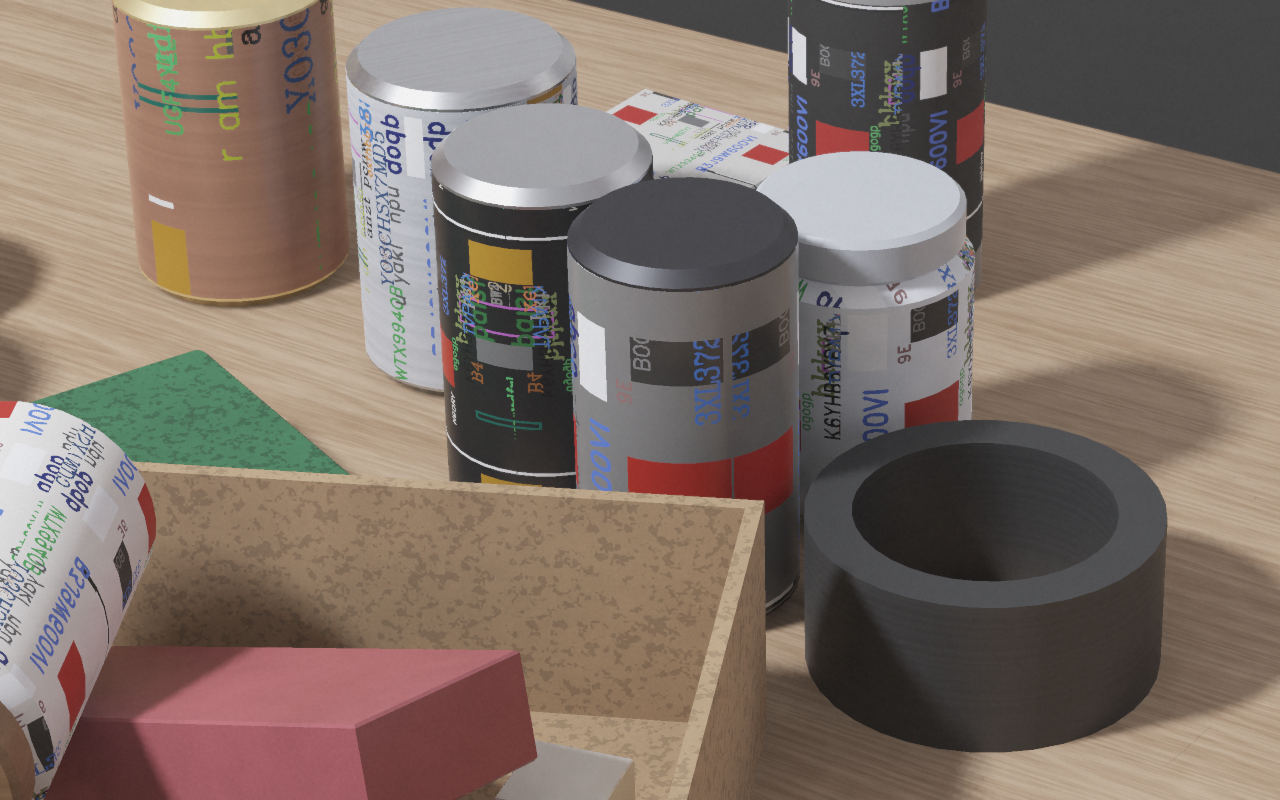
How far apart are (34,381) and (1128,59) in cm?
208.1

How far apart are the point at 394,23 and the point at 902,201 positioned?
19.7 cm

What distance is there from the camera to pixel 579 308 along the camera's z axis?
1.080 meters

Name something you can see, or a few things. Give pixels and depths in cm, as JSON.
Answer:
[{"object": "can", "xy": [690, 352], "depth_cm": 106.6}]

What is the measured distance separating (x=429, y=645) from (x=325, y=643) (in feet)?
0.100

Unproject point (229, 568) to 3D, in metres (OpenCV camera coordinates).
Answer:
(-0.116, 0.048, 1.073)

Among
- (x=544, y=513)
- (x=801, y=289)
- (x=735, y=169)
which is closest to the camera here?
(x=544, y=513)

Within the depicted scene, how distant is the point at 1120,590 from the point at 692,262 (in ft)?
0.491

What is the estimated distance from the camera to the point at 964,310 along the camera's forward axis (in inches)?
45.06

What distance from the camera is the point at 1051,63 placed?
3226mm

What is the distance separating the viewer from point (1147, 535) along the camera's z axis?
3.508ft

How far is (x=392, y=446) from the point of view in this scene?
1.219 meters

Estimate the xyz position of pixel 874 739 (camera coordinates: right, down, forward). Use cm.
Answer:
(6.6, 9.6, 106.9)

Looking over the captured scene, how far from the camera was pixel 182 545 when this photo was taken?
3.516 feet

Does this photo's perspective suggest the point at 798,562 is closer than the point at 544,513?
No

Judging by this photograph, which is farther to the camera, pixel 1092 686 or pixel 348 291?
pixel 348 291

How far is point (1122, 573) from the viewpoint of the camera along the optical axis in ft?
3.452

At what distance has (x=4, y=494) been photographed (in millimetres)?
982
